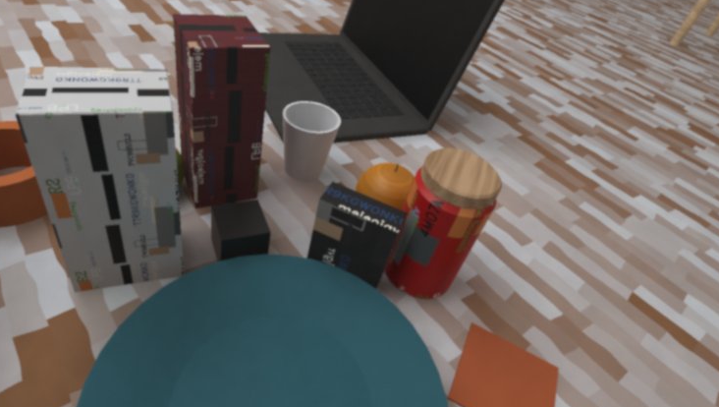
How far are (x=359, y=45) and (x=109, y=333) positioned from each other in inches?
25.80

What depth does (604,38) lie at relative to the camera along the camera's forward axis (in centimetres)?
132.4

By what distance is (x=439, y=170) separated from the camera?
36.4 centimetres

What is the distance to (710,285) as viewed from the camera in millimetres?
555

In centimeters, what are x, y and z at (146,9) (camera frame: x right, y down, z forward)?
(-40.3, -36.8, 80.6)

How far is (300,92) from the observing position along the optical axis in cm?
66.9

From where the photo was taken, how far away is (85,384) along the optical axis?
11.47 inches

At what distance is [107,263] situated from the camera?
35.2cm

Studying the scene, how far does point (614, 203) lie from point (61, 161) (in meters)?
0.67

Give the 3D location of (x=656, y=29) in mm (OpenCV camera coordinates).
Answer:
(1047, -617, 1568)

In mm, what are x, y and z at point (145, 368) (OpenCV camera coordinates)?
(-157, 121, 319)

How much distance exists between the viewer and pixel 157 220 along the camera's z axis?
0.34 m

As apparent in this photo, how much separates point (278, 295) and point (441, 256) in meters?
0.15

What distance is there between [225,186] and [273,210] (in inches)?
2.33

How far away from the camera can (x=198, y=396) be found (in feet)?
1.05

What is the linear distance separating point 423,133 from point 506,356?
364mm

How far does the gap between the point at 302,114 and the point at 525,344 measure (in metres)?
0.35

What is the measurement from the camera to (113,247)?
34.3 cm
